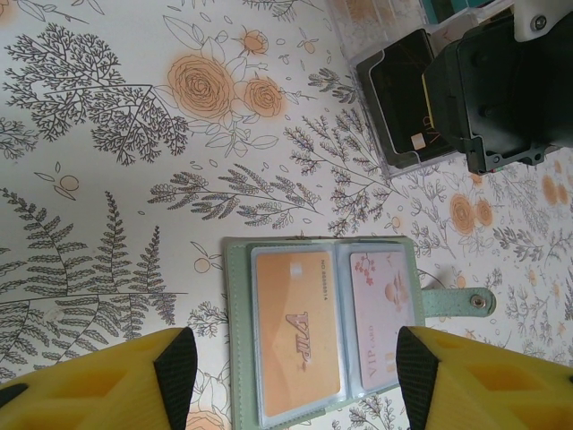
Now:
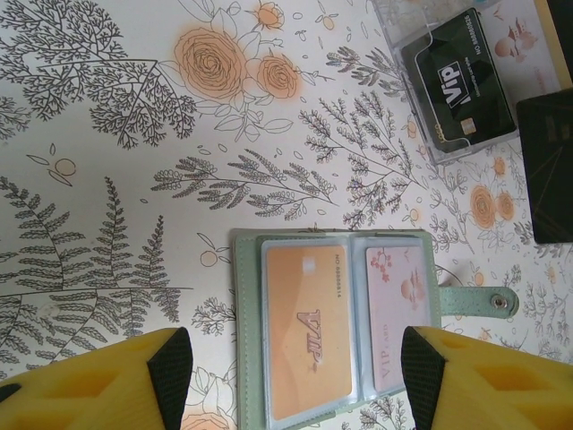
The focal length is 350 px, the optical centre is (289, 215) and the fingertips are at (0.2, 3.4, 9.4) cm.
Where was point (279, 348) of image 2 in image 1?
[270, 349]
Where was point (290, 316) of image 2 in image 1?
[279, 318]
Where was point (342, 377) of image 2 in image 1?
[330, 376]
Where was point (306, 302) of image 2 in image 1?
[294, 304]
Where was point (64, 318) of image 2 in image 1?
[68, 322]
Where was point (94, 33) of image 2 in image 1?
[95, 62]
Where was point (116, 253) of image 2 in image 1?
[116, 261]
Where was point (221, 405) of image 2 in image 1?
[216, 403]
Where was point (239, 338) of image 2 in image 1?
[232, 340]
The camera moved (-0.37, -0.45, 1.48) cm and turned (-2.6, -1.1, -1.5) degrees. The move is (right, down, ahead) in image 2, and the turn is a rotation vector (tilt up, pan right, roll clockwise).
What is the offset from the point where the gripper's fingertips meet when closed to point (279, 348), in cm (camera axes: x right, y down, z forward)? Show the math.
Match in image 1: (270, 349)
Lens distortion: small, but the parallax is too slight for a reliable depth
Estimated depth: about 17.9 cm
Right of the camera = (x - centre x) * depth / focal length = (279 - 289) * 17.9 / 350 = -0.5 cm
Down from the camera = (y - centre y) * depth / focal length = (348 - 215) * 17.9 / 350 = 6.8 cm
Offset = (right, down, depth) - fingertips = (-0.5, 6.8, 17.9) - (0.2, 3.4, 9.4) = (-0.7, 3.4, 8.5) cm
Between the fingers? no
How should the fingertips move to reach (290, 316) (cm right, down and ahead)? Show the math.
Match in image 1: (279, 318)
Lens distortion: small
With the camera's turn undone = (279, 318) rotated by (2.6, 1.1, 1.5) degrees = (283, 301)
Shift in y = 301 - 316 = -15 px
Pixels from centre = 301 - 215 = 86 px
Depth = (focal length * move down - pixels from centre * move ahead) / shift = (350 * (-0.45) - 86 * 1.48) / (-15) = (-157.5 - 127.28) / (-15) = -284.78 / (-15) = 19.0 cm
Right of the camera = (x - centre x) * depth / focal length = (290 - 289) * 19.0 / 350 = 0.1 cm
Down from the camera = (y - centre y) * depth / focal length = (316 - 215) * 19.0 / 350 = 5.5 cm
Offset = (right, down, depth) - fingertips = (0.1, 5.5, 19.0) - (0.2, 3.4, 9.4) = (-0.1, 2.1, 9.6) cm
Between the fingers? no
